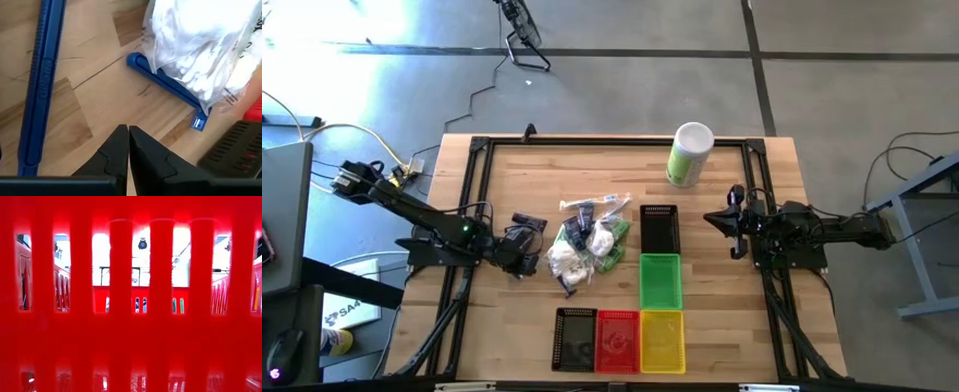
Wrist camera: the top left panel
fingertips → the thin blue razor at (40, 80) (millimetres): 53
